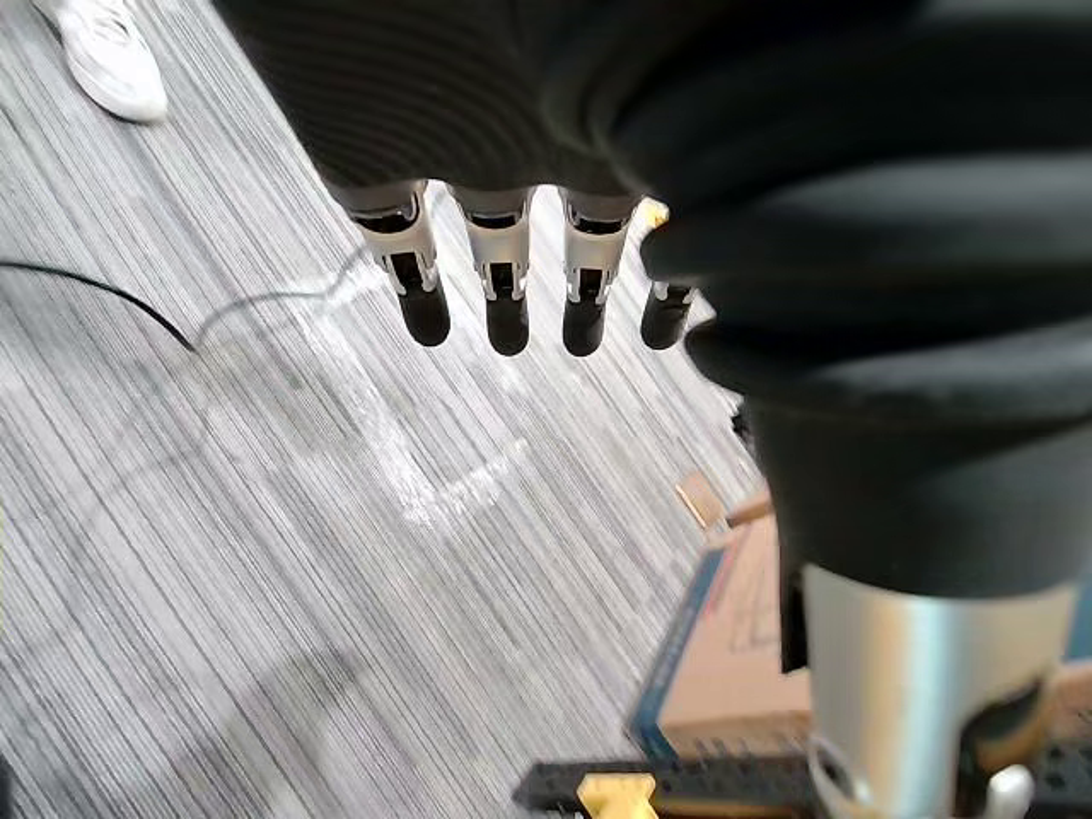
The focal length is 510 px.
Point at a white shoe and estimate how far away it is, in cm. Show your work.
Location: (113, 60)
Edges: (72, 74), (142, 36)
Span in the image = sqrt((142 - 72)^2 + (74 - 36)^2) = 80 px
Real span ≈ 10.7 cm
Distance from the camera = focal length * real span / span in the image = 510 * 10.7 / 80 = 68.2 cm
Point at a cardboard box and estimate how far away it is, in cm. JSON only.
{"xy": [734, 649], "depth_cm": 72.7}
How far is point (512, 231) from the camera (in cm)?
12.8
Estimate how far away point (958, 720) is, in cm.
6.0
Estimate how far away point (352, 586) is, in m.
0.599
